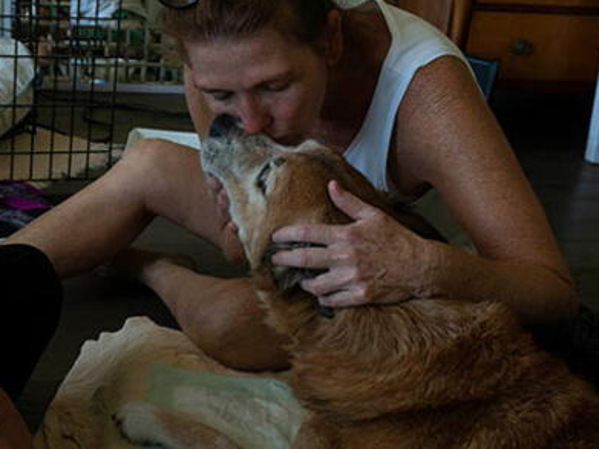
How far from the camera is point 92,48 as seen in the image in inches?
153

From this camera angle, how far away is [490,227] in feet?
4.97

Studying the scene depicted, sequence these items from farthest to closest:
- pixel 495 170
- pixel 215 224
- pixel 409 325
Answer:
1. pixel 215 224
2. pixel 495 170
3. pixel 409 325

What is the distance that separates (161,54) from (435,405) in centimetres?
373

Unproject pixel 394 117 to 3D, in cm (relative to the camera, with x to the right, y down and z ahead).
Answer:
(17, -20, 163)

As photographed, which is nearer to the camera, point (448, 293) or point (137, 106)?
point (448, 293)

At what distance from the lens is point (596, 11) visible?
4296 mm

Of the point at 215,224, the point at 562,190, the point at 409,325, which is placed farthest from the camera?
the point at 562,190

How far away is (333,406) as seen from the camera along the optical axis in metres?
1.30

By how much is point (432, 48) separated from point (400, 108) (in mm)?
127

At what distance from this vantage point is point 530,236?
151cm

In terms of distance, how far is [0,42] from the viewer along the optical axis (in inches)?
147

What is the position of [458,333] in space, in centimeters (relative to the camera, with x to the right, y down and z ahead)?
(22, 15, 125)

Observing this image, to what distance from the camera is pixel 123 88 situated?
15.2 feet

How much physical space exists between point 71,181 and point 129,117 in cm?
107

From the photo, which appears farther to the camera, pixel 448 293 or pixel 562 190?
pixel 562 190

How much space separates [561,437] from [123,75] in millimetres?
3834

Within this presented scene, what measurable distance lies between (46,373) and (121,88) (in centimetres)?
298

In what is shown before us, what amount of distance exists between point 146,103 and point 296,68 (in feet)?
10.2

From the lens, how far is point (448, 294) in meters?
1.29

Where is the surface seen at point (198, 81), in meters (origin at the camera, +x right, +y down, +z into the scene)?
(-0.18, -0.25, 1.52)

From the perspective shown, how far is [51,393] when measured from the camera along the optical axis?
181 cm

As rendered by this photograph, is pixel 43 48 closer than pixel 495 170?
No
